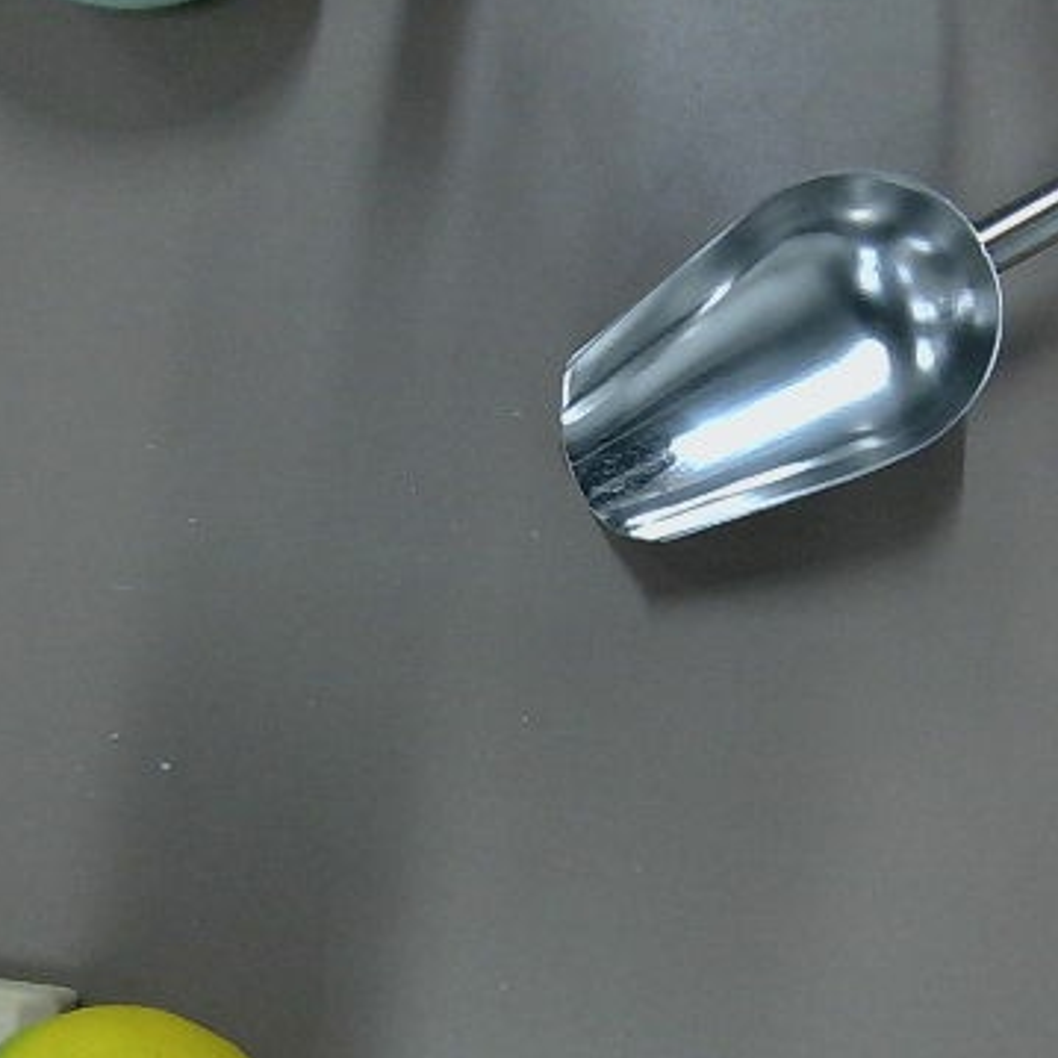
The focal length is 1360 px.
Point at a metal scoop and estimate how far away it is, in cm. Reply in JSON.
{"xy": [829, 331], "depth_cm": 45.0}
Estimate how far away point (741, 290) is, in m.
0.45
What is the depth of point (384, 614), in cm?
45.6
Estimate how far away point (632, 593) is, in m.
0.46
